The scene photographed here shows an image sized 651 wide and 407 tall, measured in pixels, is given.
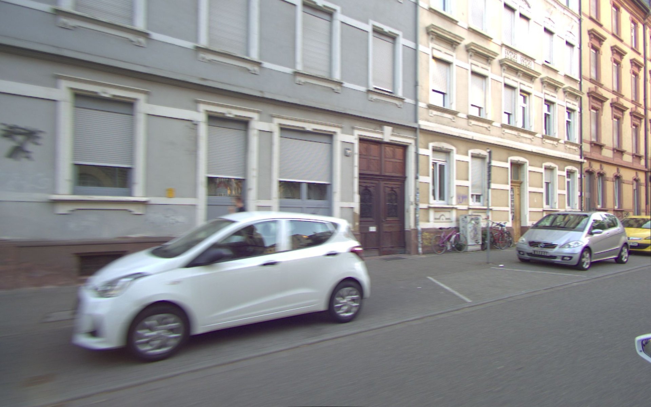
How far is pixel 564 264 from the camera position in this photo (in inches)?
379

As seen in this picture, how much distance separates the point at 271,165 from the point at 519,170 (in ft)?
42.4

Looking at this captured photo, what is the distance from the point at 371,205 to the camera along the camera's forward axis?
11.2 meters

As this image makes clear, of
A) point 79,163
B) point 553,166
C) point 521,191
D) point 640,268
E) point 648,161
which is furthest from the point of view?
point 648,161

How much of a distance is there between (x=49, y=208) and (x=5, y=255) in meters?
1.03

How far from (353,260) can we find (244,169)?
502 centimetres

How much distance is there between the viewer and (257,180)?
8.75 m

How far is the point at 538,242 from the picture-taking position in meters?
9.75

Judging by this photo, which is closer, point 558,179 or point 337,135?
point 337,135

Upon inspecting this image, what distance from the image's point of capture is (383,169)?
37.7 ft

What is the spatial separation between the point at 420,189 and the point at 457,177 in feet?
7.46

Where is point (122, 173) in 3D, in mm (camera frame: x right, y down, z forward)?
(-4716, -711, 7648)

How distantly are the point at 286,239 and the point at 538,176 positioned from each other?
1693 centimetres

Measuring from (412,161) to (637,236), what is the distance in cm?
897

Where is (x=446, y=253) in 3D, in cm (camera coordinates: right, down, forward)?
(410, 160, 1159)

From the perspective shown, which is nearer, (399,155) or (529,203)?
(399,155)

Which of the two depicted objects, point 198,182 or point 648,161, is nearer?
point 198,182

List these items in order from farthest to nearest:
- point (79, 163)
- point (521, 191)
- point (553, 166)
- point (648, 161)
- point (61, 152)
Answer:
point (648, 161)
point (553, 166)
point (521, 191)
point (79, 163)
point (61, 152)

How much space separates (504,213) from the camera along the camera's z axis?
594 inches

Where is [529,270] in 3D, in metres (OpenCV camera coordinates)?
(5.31, 1.63, 8.82)

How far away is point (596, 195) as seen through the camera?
69.4 ft

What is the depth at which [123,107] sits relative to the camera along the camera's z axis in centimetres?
737

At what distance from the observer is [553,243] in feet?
30.8
